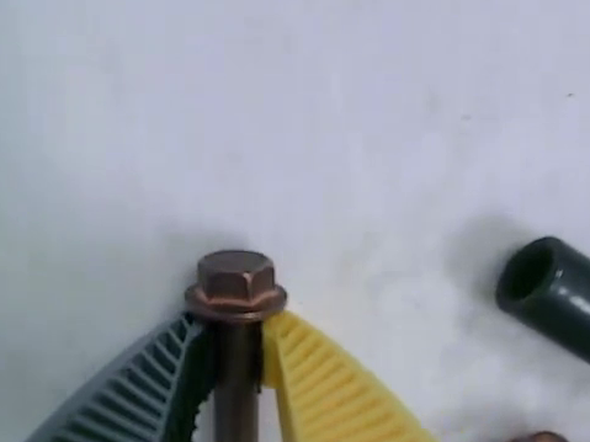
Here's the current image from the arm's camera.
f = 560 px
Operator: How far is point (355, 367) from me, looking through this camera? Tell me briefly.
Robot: 4.1 in from the camera.
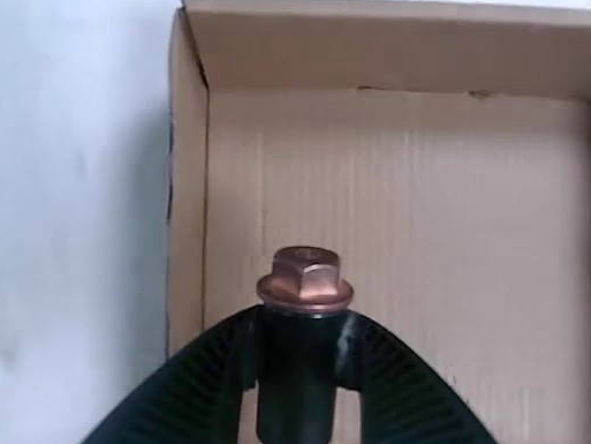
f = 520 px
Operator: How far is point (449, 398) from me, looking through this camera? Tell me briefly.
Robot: 3.7 in from the camera.
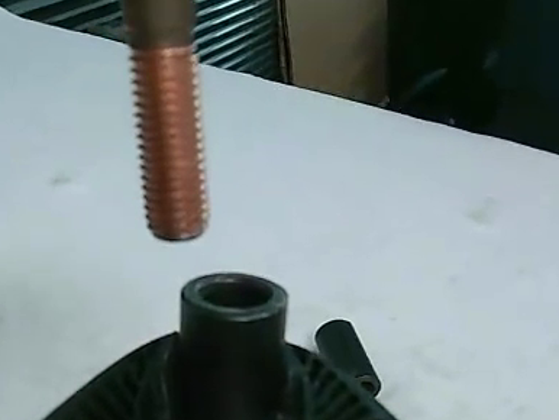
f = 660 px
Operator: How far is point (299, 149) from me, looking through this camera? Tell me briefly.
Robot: 16.9 in from the camera.
